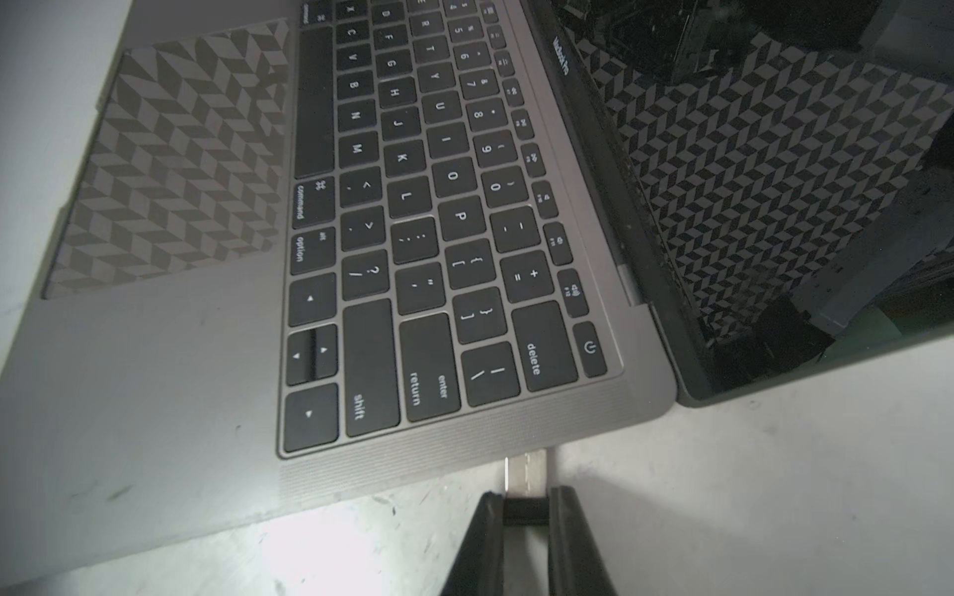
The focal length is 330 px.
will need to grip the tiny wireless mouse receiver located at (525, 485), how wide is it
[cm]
Roughly 1.2cm.
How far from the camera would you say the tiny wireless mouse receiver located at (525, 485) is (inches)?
Depth: 3.8in.
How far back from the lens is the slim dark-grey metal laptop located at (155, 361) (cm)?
I'd say 10.8cm.
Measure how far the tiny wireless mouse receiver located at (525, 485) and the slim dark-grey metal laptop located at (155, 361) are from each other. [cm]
Approximately 12.3cm.
